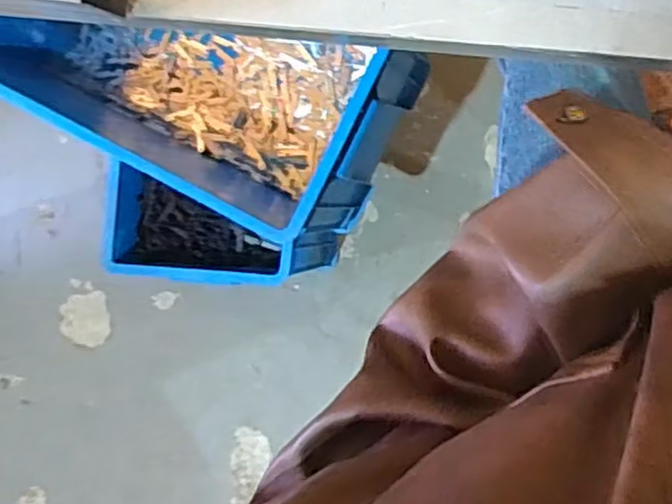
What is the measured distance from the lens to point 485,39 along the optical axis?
37.2 cm

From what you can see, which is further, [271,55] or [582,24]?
[271,55]

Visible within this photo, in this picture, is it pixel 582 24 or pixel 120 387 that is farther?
pixel 120 387

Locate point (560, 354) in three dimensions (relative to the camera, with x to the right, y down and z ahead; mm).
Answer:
(105, 48, 318)

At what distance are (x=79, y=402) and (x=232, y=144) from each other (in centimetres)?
67.3

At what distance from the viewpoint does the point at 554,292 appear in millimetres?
308

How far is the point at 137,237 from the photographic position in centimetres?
123.1

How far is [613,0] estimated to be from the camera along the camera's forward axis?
1.125ft

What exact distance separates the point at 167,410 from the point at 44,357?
0.813ft

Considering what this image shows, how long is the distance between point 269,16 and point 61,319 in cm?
120.0

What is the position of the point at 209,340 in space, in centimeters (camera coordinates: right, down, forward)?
(-21.7, 15.4, 142.7)

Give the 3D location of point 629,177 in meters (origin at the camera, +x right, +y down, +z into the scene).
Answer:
(0.127, -0.031, 0.280)

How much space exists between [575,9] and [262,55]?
778 mm

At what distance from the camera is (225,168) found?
108.5 cm

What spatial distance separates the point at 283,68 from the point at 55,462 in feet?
3.01

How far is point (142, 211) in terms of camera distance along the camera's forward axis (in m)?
1.23

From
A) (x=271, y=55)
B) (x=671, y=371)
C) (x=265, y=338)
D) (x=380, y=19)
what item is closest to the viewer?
(x=671, y=371)

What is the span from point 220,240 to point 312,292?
223 mm

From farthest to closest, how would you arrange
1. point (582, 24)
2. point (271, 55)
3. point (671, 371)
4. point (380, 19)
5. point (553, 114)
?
point (271, 55)
point (380, 19)
point (582, 24)
point (553, 114)
point (671, 371)

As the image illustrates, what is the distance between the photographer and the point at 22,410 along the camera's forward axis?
61.15 inches

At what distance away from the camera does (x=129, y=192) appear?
120.7 centimetres

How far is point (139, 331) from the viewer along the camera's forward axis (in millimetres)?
1438

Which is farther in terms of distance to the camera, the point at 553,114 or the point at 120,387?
the point at 120,387
